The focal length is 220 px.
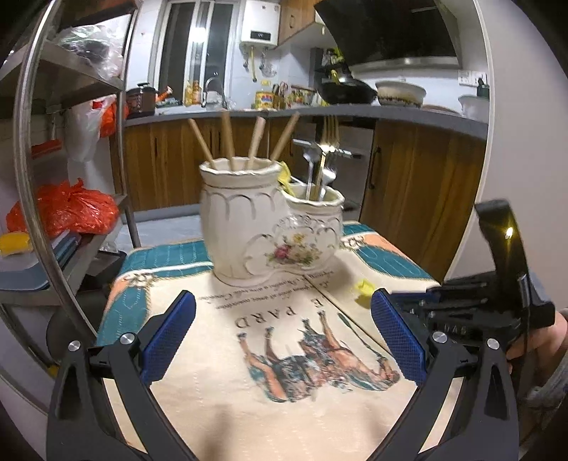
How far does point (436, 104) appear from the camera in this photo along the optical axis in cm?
79.1

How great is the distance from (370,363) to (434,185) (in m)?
0.509

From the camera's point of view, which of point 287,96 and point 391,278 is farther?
point 287,96

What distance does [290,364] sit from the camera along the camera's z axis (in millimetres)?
159

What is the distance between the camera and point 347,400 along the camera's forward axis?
0.127 m

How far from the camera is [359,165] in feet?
2.414

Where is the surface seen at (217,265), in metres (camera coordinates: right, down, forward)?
(-0.071, 0.037, 0.234)

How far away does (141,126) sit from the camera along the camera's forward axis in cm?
113.5

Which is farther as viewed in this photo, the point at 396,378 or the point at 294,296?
the point at 294,296

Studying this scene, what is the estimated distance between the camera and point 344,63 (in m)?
1.207

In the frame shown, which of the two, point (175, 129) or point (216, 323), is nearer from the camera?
point (216, 323)

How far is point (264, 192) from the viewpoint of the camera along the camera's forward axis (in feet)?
0.659

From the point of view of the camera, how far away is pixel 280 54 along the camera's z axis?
1.623 m

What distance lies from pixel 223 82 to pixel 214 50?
1.327 feet

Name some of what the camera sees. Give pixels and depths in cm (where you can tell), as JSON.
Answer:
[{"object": "metal shelf rack", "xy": [26, 136]}, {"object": "white ceramic double holder", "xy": [270, 227], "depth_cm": 21.3}, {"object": "printed cloth", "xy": [284, 355], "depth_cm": 16.7}]

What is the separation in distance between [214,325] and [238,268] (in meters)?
0.065

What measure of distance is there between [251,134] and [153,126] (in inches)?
28.42

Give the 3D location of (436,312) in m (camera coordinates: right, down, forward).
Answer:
(0.130, 0.067, 0.140)
